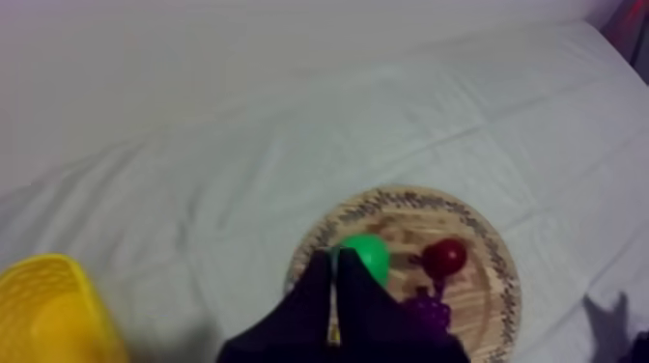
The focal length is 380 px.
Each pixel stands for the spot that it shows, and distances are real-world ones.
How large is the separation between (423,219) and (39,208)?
59.2 centimetres

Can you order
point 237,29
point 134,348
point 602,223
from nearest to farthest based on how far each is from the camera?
point 134,348 < point 237,29 < point 602,223

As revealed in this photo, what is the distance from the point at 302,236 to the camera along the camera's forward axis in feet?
1.62

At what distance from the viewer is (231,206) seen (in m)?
0.50

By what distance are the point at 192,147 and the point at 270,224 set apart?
0.17m

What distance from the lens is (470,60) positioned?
69.6 centimetres

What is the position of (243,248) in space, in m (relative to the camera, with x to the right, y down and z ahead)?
(-0.105, 0.084, 0.477)

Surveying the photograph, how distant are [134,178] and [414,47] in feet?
1.81

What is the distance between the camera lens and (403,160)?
0.56 metres

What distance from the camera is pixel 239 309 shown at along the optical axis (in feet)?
1.44

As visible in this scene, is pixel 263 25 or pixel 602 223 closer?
pixel 263 25

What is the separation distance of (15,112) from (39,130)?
0.05m

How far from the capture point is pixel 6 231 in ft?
1.43

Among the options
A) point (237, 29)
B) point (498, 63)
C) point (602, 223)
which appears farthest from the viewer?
point (498, 63)

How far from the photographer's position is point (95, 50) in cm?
38.6

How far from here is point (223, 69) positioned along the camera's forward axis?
52.3 cm

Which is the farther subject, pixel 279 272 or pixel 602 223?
pixel 602 223

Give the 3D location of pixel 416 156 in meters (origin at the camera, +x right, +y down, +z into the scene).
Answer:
(0.144, -0.043, 0.570)

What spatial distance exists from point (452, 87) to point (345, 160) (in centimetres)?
27.2

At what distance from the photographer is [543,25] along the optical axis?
0.81 m

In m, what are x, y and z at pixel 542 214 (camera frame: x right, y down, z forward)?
(0.362, 0.050, 0.544)

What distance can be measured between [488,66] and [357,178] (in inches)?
15.99

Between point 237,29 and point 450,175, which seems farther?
point 450,175
